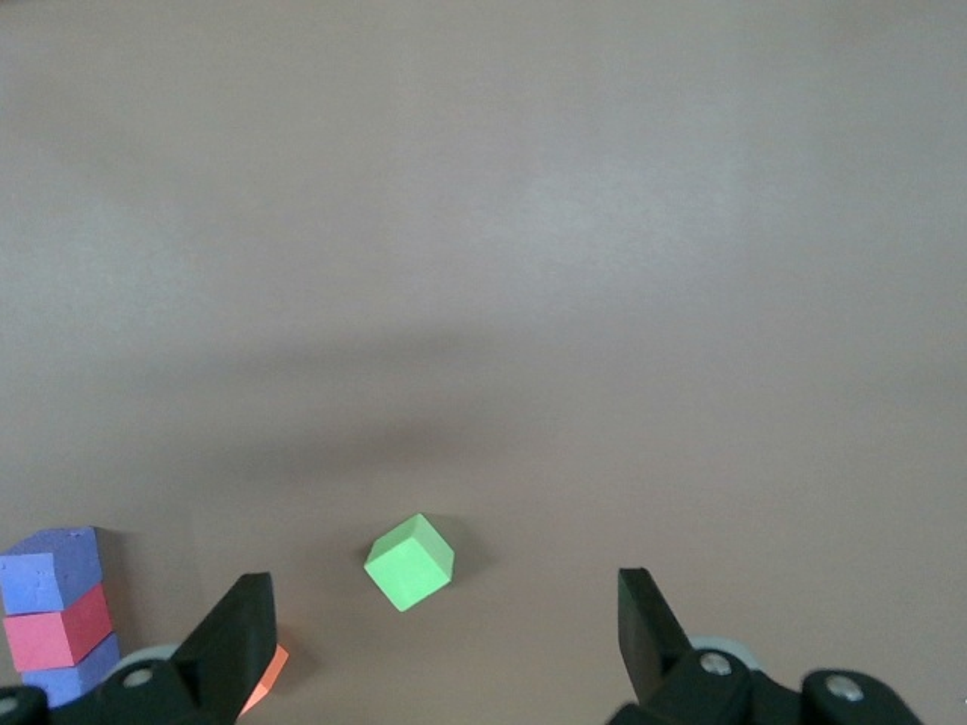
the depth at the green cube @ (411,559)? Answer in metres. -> Close to 0.558 metres.
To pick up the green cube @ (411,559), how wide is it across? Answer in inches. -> Around 3.0 inches across.
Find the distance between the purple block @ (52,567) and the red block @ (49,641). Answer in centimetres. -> Roughly 7.8 centimetres.
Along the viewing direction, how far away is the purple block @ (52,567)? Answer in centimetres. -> Estimated at 55.7 centimetres.
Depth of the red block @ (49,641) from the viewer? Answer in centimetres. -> About 56.8 centimetres.
